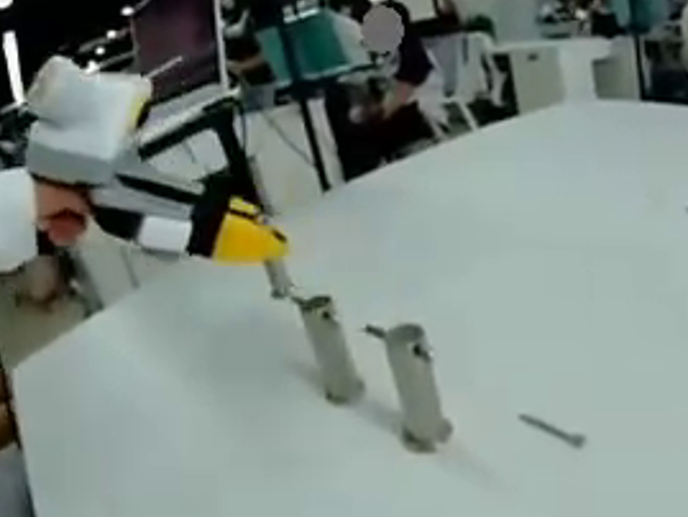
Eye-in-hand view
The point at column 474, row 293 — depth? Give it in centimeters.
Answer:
about 40.6 cm
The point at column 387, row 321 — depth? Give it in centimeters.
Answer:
about 40.1 cm
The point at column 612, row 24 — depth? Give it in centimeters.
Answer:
about 346.8 cm
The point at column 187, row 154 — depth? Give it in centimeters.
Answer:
about 206.1 cm
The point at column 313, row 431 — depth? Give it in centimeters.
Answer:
about 30.6 cm
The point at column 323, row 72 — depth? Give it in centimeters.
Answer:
about 194.1 cm
